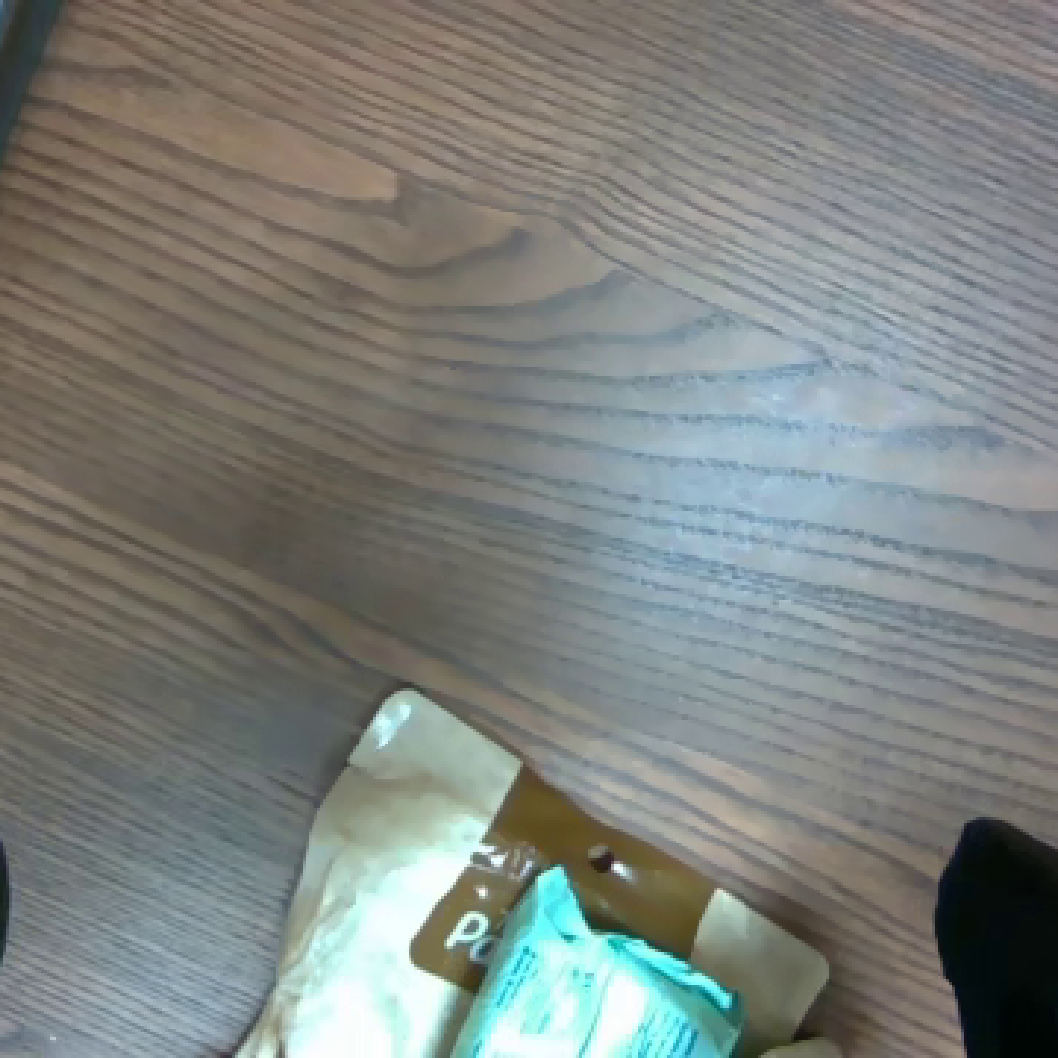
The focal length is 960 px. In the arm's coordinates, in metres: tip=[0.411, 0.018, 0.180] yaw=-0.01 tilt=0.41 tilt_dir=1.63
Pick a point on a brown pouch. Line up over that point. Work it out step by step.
Brown pouch: pixel (448, 824)
Going straight down, the gripper lands at: (465, 620)
Offset right in the picture ≈ -0.003 m
Offset up in the picture ≈ -0.054 m
Picture right, in the arm's axes = (cos(yaw), sin(yaw)) = (cos(-0.01), sin(-0.01)) = (1.000, -0.010)
Picture up, in the arm's axes = (-sin(yaw), cos(yaw)) = (0.010, 1.000)
Move = offset right × picture right + offset up × picture up = -0.003 × (1.000, -0.010) + (-0.054) × (0.010, 1.000) = (-0.004, -0.054) m
New position = tip + move = (0.411, 0.018) + (-0.004, -0.054) = (0.407, -0.036) m
Distance to move = √((-0.004)² + (-0.054)²) = 0.054 m
Already lined up (within 0.02 m)? 0.054 ≥ 0.02, so no
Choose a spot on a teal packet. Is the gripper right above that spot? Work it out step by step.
Teal packet: pixel (592, 997)
Going straight down, the gripper lands at: (465, 620)
Offset right in the picture ≈ 0.035 m
Offset up in the picture ≈ -0.094 m
Picture right, in the arm's axes = (cos(yaw), sin(yaw)) = (cos(-0.01), sin(-0.01)) = (1.000, -0.010)
Picture up, in the arm's axes = (-sin(yaw), cos(yaw)) = (0.010, 1.000)
Move = offset right × picture right + offset up × picture up = 0.035 × (1.000, -0.010) + (-0.094) × (0.010, 1.000) = (0.034, -0.094) m
New position = tip + move = (0.411, 0.018) + (0.034, -0.094) = (0.445, -0.076) m
Distance to move = √(0.034² + (-0.094)²) = 0.100 m
Lined up (within 0.02 m)? 0.100 ≥ 0.02, so no
